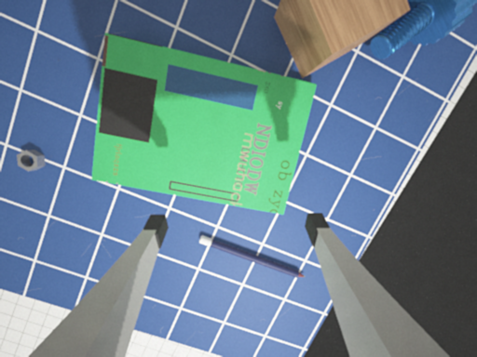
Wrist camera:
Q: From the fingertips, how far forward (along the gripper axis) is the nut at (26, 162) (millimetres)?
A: Around 70 millimetres to go.
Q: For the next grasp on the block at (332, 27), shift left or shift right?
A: Going by the photo, right.
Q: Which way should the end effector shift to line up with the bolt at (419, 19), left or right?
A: right
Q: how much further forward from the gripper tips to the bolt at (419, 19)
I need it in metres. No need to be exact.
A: Around 0.09 metres to go.
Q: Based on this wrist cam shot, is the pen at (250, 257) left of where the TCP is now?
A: No
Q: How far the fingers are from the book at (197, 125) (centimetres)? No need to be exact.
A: I'd put it at 9 centimetres.
